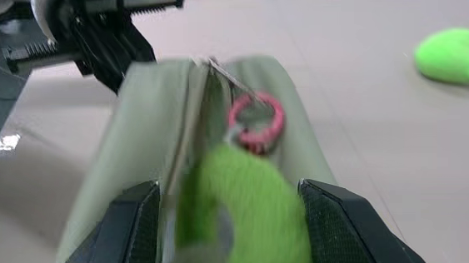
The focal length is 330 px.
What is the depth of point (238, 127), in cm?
12.9
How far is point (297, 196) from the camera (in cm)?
10.2
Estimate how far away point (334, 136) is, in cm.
35.3
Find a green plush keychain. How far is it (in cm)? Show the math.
Position in the image: (441, 57)
Endpoints: (441, 32), (441, 81)
Size in pixels = 81 - 32 = 49 px
True size ≈ 6.4 cm
Distance from the camera = focal length * true size / size in pixels = 330 * 6.4 / 49 = 43.1 cm
